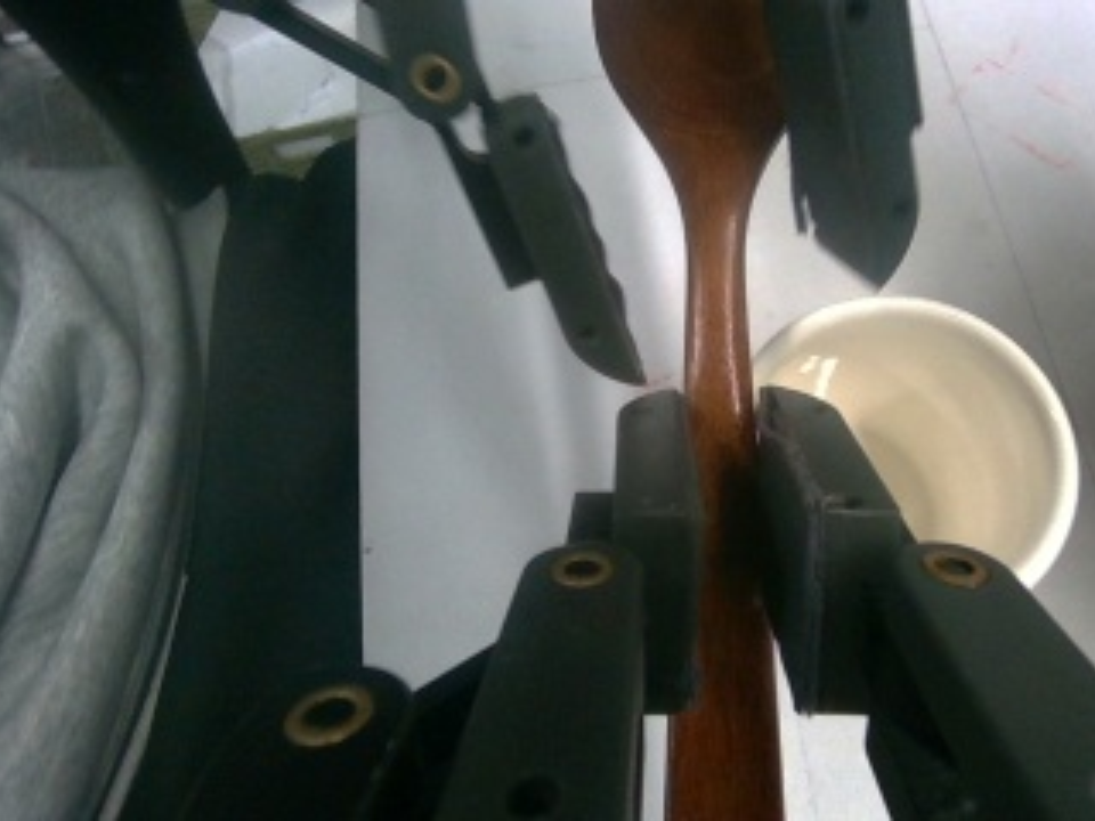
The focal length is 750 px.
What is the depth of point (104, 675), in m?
0.24
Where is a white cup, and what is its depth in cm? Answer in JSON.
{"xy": [942, 395], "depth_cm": 16.0}
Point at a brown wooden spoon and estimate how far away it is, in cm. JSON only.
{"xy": [686, 46], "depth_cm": 9.3}
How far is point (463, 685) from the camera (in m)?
0.07
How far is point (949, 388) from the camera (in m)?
0.16
